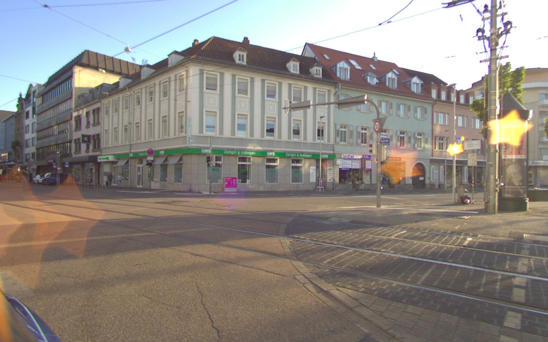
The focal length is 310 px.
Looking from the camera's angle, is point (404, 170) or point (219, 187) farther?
point (404, 170)

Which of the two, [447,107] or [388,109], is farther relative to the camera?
[447,107]

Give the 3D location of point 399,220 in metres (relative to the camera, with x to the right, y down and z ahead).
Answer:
(4.02, 1.55, 9.70)

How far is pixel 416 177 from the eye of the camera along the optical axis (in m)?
38.2

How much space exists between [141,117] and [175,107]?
6.61 metres

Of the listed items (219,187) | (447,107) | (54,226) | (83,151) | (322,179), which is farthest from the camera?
(83,151)

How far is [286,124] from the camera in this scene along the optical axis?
30.4 meters

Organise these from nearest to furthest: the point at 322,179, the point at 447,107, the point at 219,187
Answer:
the point at 219,187 → the point at 322,179 → the point at 447,107

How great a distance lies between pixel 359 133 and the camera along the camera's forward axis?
34.0 m

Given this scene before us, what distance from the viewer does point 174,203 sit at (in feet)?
49.6

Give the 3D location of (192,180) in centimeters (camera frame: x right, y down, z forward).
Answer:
(-704, 77, 2644)

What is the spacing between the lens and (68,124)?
164 feet

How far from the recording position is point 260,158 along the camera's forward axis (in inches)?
1147

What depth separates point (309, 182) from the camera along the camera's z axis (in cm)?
3131

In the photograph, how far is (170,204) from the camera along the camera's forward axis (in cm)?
1473

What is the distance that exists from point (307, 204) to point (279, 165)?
14197 mm

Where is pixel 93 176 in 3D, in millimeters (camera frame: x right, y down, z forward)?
(-24323, 794, 41433)

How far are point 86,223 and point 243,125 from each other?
25232 millimetres

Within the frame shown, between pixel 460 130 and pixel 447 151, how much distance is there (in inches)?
153

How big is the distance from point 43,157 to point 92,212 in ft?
205

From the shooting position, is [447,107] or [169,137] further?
[447,107]

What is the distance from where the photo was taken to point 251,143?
28.8 meters

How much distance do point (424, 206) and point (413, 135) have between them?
978 inches
